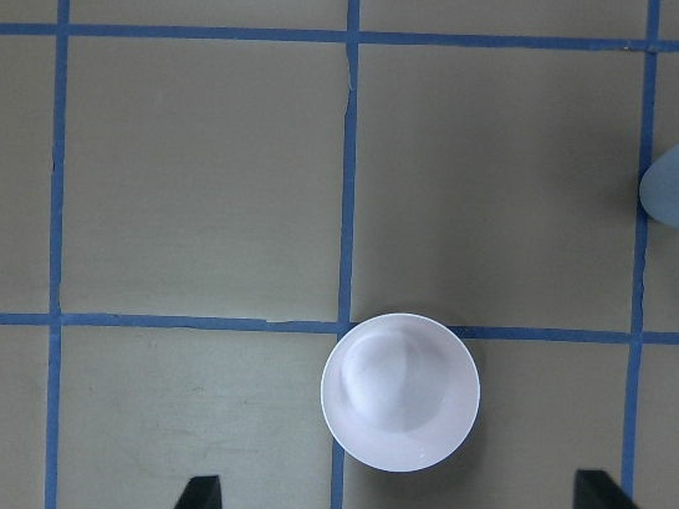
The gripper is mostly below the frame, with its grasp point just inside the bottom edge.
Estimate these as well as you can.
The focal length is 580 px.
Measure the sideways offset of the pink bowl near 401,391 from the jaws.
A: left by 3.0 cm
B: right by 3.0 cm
B
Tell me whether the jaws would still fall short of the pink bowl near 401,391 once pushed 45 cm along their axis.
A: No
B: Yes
A
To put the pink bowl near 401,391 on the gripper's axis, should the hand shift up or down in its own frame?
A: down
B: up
A
